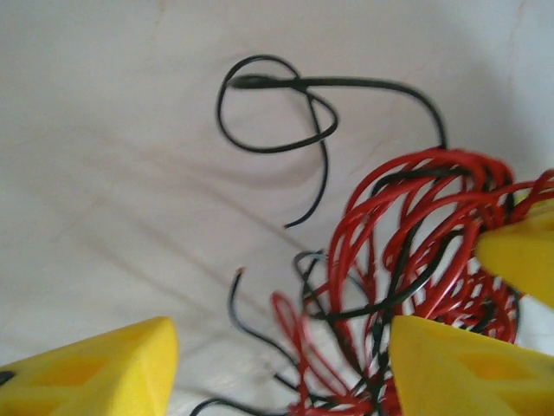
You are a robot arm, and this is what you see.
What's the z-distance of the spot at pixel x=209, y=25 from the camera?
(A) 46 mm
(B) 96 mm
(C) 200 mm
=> C
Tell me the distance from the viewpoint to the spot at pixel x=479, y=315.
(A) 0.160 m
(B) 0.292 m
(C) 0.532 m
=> A
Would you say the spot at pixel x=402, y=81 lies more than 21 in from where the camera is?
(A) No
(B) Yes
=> A
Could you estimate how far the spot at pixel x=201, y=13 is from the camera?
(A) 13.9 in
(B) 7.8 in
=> B
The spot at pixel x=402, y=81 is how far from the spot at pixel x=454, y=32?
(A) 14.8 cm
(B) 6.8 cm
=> B
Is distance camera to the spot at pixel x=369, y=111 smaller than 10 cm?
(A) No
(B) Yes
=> A
